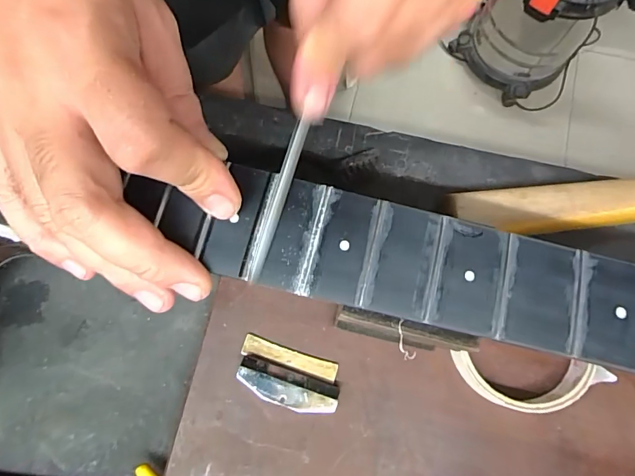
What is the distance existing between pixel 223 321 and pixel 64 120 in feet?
0.539

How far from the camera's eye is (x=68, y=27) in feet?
0.460

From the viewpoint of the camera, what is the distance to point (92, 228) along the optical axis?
0.478ft

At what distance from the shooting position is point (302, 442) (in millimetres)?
256

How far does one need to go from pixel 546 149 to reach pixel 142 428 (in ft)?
4.075

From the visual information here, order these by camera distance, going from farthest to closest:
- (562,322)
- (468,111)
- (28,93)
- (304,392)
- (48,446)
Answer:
(468,111), (48,446), (304,392), (562,322), (28,93)

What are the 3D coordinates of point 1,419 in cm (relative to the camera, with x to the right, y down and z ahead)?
(-21.5, 12.4, 28.1)

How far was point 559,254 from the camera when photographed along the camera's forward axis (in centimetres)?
17.9

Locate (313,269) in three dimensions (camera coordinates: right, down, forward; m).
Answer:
(-0.002, 0.014, 0.176)

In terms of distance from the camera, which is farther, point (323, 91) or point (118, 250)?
point (323, 91)

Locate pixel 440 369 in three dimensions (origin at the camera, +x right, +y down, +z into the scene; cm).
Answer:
(7.9, 8.5, 26.8)

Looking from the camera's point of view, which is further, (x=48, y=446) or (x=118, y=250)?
(x=48, y=446)

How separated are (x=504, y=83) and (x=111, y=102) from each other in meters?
1.236

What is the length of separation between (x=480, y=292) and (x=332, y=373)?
0.125 meters

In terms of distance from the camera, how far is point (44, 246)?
0.170m

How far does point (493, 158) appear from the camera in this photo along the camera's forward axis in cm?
33.1

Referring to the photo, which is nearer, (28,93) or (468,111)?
(28,93)

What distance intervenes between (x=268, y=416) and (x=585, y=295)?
188mm

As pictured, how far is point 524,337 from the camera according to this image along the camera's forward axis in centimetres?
16.8

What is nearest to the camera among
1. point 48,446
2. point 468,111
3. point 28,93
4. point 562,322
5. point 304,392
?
point 28,93

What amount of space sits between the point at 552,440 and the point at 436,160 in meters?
0.206

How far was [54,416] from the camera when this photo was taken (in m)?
0.281

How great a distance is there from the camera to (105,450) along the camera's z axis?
0.277 m
